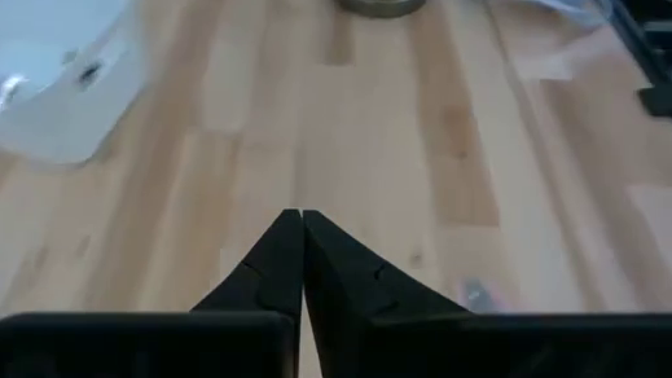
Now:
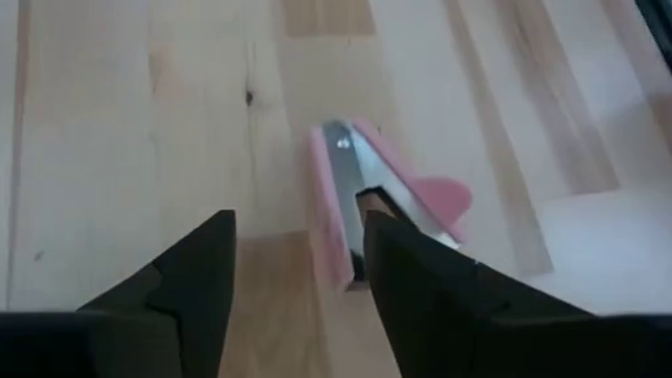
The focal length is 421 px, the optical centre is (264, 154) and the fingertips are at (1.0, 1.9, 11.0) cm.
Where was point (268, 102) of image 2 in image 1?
[427, 263]
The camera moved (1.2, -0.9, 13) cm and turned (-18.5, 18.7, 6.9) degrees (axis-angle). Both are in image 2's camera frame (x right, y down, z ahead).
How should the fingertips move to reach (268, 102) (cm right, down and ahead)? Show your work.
Match in image 1: (427, 263)
Lens distortion: small, but the parallax is too slight for a reliable depth
Estimated depth ~ 15.1 cm
Right of the camera = (x - centre x) * depth / focal length = (268 - 264) * 15.1 / 421 = 0.1 cm
Down from the camera = (y - centre y) * depth / focal length = (102 - 154) * 15.1 / 421 = -1.9 cm
From the fingertips = (right, down, depth) - fingertips = (0.1, -1.9, 15.1) - (1.0, 1.9, 11.0) = (-0.9, -3.8, 4.1) cm
Between the fingers? no
